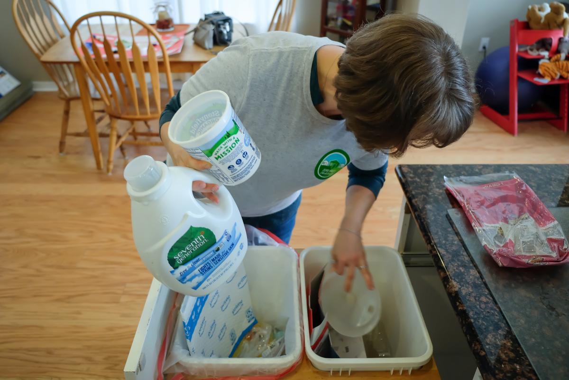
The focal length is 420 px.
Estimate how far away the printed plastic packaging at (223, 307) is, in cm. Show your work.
Edge pixels: (243, 265), (191, 355)
Actual size ≈ 19.6 cm
Apparent size = √((243 − 191)² + (355 − 265)²) = 104 px
Distance from the camera = focal length × actual size ÷ apparent size = 420 × 19.6 ÷ 104 = 79.2 cm
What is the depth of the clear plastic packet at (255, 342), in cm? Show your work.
Edge pixels: (236, 348), (284, 348)
Actual size ≈ 9.8 cm
Apparent size = 284 − 236 = 48 px
Distance from the camera = focal length × actual size ÷ apparent size = 420 × 9.8 ÷ 48 = 85.8 cm
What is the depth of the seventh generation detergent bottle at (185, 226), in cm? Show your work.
Edge pixels: (185, 167), (185, 294)
Actual size ≈ 16.3 cm
Apparent size = 294 − 167 = 127 px
Distance from the camera = focal length × actual size ÷ apparent size = 420 × 16.3 ÷ 127 = 53.9 cm
